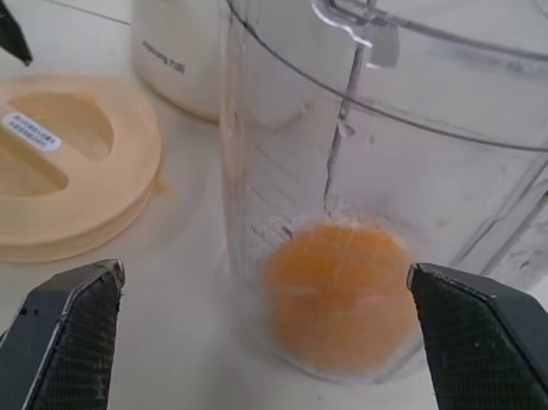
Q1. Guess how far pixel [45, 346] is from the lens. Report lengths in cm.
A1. 6.3 centimetres.

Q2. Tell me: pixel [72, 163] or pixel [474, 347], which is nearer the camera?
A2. pixel [474, 347]

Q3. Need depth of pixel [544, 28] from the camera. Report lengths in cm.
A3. It's 18.7 centimetres away.

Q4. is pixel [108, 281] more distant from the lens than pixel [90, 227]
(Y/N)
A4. N

